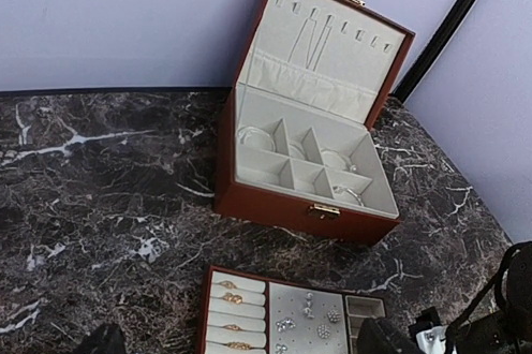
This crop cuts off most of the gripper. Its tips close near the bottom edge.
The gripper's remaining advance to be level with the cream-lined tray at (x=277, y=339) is 14.5 cm.
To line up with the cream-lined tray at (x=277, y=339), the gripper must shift right.
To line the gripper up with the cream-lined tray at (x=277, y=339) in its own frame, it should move 3.5 cm to the right and 19.8 cm down.
